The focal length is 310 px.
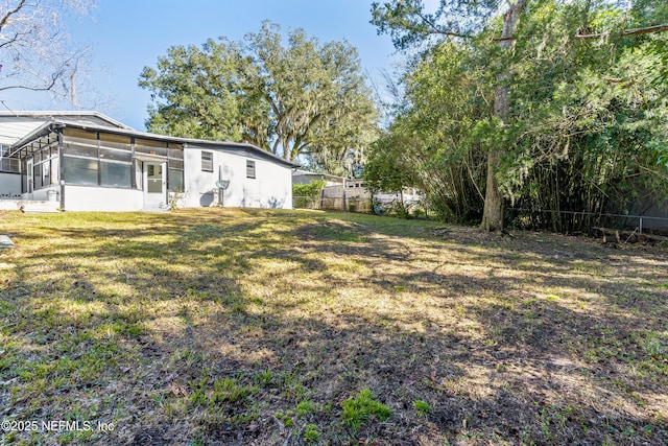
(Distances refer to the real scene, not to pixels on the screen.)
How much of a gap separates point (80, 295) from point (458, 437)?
334 cm

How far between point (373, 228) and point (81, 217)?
757 centimetres

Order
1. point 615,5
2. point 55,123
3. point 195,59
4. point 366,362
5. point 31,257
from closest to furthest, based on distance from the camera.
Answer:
1. point 366,362
2. point 31,257
3. point 615,5
4. point 55,123
5. point 195,59

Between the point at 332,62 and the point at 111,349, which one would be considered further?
the point at 332,62

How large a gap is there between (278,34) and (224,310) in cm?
2025

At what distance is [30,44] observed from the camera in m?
5.79

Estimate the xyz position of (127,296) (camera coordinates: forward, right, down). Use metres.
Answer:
(2.99, -1.99, 0.71)

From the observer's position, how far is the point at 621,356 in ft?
7.30

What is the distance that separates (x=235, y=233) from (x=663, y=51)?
7358 millimetres

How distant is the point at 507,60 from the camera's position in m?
6.02

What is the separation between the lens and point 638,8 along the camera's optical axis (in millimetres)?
5105

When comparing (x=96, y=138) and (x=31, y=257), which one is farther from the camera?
(x=96, y=138)

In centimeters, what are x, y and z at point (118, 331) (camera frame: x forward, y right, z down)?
(235, -164, 83)

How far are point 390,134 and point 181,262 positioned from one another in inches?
370

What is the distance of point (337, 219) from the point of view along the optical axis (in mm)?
10539

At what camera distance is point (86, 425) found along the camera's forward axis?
4.93ft

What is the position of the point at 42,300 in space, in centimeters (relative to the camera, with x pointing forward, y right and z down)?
(276, -260, 69)

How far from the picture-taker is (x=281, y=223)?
8758 mm

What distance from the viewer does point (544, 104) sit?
19.1 ft

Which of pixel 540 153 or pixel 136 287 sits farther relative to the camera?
pixel 540 153

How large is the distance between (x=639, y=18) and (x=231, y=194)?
517 inches

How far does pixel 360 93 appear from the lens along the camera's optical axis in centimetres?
2031

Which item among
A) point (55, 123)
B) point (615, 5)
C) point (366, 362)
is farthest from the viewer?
point (55, 123)
